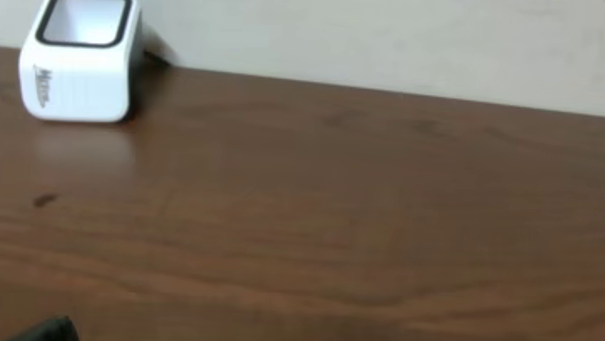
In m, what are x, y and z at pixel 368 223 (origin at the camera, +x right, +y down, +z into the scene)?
(0.050, 0.039, 0.401)

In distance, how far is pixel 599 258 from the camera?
0.384 m

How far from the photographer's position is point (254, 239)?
1.230 ft

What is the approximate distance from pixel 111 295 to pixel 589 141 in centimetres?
48.1

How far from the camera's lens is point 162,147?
467mm

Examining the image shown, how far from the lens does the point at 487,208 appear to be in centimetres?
42.8

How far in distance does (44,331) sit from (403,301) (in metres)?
0.273

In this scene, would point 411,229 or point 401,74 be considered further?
point 401,74

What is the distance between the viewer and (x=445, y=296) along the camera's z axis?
34.1 cm

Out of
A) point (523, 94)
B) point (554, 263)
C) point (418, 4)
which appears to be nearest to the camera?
point (554, 263)

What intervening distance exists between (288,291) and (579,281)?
7.92 inches

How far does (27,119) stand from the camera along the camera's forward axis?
1.612ft

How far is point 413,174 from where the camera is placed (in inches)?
18.26

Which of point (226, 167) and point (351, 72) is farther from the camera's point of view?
point (351, 72)

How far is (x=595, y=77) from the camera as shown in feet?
1.899

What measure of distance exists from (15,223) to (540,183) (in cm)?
41.2

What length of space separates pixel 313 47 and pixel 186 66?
14.5cm

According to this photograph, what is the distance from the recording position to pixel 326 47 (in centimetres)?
59.2

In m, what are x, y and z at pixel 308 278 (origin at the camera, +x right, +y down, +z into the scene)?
(0.005, 0.068, 0.346)

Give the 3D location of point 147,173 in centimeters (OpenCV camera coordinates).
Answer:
(-11.9, 0.2, 43.4)

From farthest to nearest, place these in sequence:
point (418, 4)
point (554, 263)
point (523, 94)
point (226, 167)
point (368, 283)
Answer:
point (523, 94)
point (418, 4)
point (226, 167)
point (554, 263)
point (368, 283)

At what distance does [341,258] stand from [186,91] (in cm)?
28.6

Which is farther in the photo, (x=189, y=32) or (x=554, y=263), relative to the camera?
(x=189, y=32)
